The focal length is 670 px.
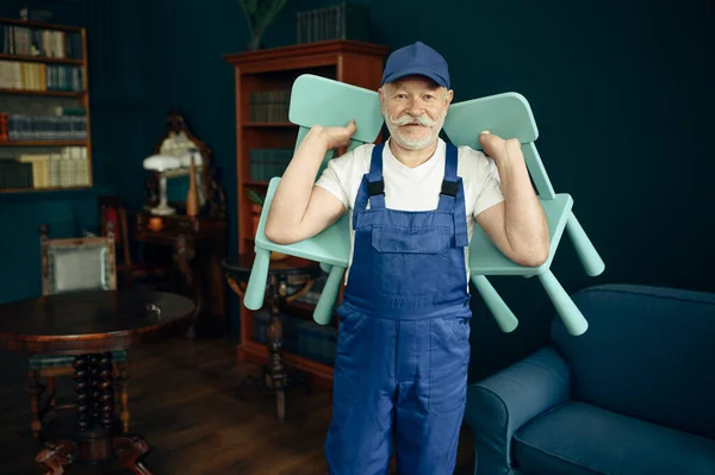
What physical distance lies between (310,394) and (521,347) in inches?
49.0

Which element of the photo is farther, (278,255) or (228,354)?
(228,354)

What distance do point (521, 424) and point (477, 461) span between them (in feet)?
0.69

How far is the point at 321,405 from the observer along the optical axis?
364 cm

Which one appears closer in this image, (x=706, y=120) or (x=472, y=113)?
(x=472, y=113)

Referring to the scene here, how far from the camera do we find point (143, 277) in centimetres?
505

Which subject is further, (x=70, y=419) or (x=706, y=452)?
(x=70, y=419)

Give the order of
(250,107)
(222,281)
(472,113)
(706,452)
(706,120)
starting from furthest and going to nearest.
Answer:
(222,281), (250,107), (706,120), (706,452), (472,113)

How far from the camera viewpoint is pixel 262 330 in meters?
4.31

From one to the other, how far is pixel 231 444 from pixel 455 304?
182 centimetres

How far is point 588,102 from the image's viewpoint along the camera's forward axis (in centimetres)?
292

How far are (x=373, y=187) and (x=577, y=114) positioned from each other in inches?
63.5

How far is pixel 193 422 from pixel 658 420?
2175 millimetres

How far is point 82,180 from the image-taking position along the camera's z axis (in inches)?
218

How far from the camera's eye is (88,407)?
9.40 ft

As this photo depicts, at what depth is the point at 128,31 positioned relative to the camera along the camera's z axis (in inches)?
221

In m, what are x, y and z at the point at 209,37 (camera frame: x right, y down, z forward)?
(-1.10, -1.49, 4.95)

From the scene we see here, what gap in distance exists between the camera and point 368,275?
5.62 feet

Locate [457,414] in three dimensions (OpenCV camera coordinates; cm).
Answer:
(26, 47, 177)

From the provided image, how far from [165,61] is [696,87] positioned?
4.11 m

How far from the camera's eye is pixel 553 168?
3070mm

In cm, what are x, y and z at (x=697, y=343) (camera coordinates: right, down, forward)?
(121, 38, 238)

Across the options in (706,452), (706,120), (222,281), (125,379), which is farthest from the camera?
(222,281)
